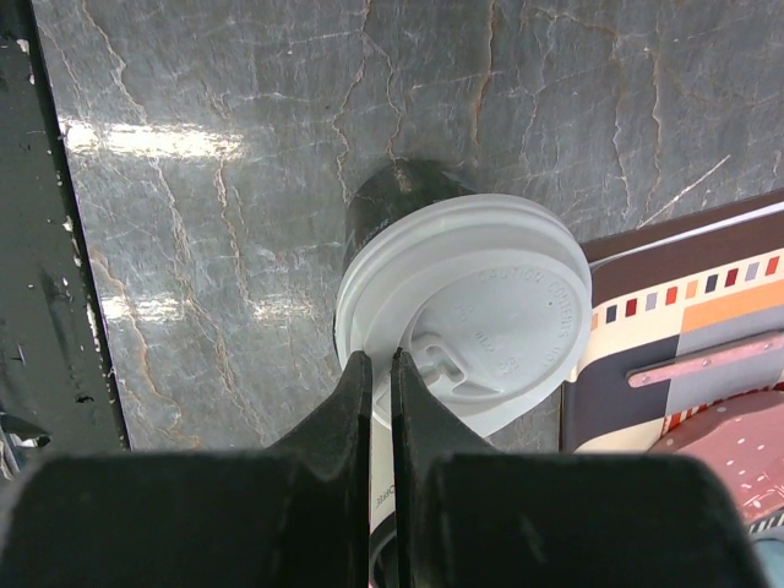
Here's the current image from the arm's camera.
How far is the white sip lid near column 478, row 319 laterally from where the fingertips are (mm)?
right 30 millimetres
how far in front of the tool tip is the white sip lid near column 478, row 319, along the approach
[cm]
1.1 centimetres
